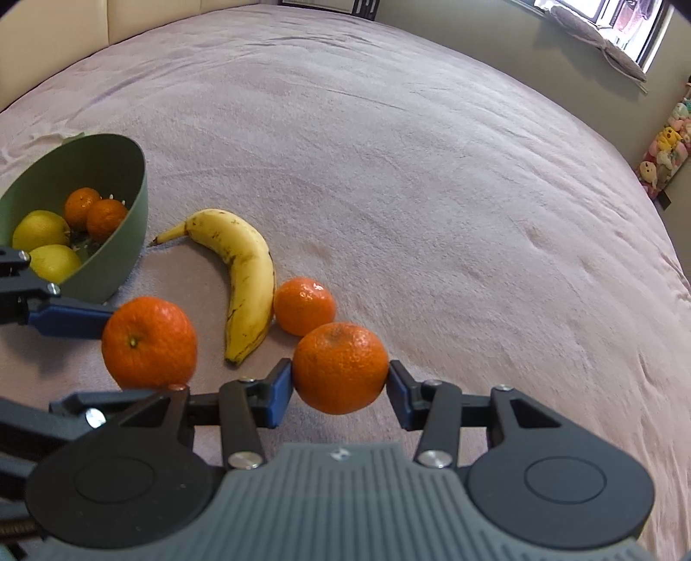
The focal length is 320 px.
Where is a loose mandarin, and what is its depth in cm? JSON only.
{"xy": [304, 306], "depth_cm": 23.3}
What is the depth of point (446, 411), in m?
0.081
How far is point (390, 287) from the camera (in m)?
0.291
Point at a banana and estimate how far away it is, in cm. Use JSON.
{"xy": [242, 276], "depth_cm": 24.3}
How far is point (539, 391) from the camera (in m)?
0.254
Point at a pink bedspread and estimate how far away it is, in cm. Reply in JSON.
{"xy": [388, 151], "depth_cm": 42.1}
